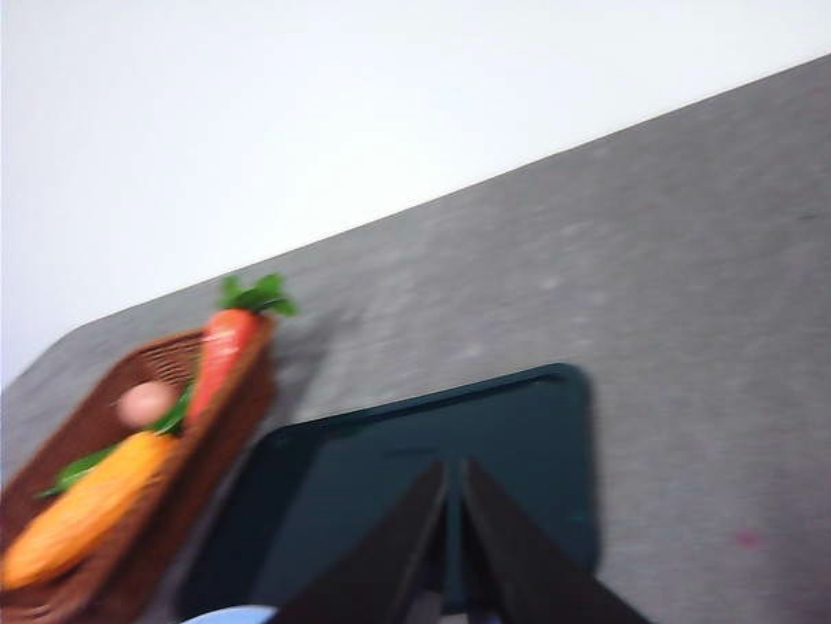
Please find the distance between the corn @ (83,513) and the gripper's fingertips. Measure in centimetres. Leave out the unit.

42.4

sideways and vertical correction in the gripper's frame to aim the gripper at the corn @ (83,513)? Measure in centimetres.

left 26.1, then down 21.0

